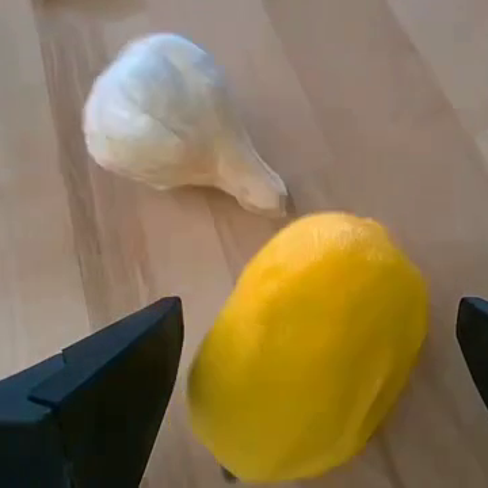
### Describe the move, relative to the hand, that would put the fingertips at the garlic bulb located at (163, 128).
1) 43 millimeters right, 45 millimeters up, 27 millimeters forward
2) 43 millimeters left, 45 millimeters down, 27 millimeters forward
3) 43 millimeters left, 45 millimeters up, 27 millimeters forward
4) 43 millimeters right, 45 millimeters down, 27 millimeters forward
3)

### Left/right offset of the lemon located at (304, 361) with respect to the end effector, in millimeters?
6 millimeters left

